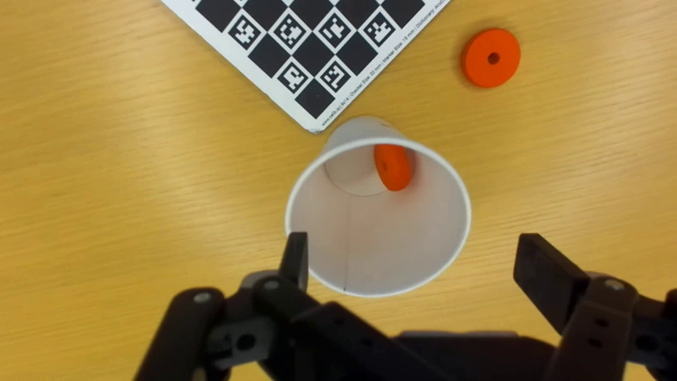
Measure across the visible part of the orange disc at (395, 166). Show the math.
Real size ≈ 2.4 cm
Edge pixels: (376, 169), (410, 165)
Size in the image = √((410 - 376)² + (169 - 165)²) = 34 px
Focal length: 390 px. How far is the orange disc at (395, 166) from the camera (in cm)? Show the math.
Distance = focal length · real size / size in the image = 390 · 2.4 / 34 = 27.5 cm
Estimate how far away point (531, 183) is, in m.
0.299
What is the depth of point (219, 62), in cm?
26.2
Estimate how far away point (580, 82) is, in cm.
26.8
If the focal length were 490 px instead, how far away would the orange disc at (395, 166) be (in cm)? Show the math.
Distance = focal length · real size / size in the image = 490 · 2.4 / 34 = 34.6 cm
